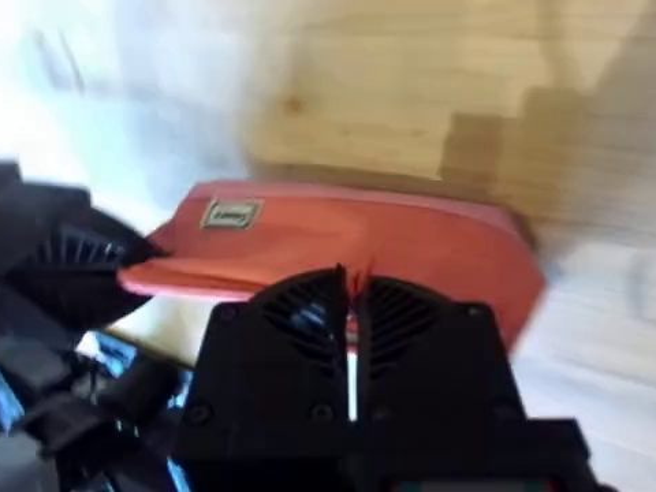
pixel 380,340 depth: 14 cm.
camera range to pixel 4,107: 44 cm.
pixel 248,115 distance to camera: 31 cm.
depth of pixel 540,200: 25 cm.
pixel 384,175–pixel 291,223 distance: 7 cm.
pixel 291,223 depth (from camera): 25 cm.
